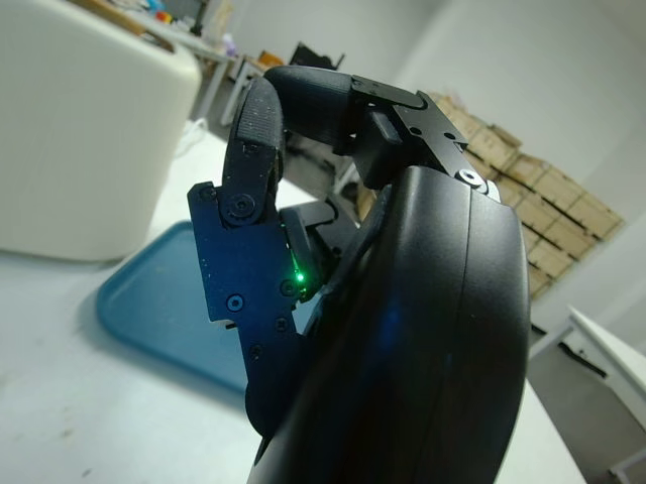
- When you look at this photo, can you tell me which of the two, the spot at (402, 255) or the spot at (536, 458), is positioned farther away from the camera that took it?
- The spot at (536, 458), it's more distant.
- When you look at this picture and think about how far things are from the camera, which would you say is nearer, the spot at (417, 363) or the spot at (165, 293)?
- Should be the spot at (417, 363).
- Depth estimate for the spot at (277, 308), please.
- Estimated at 7.3 cm.
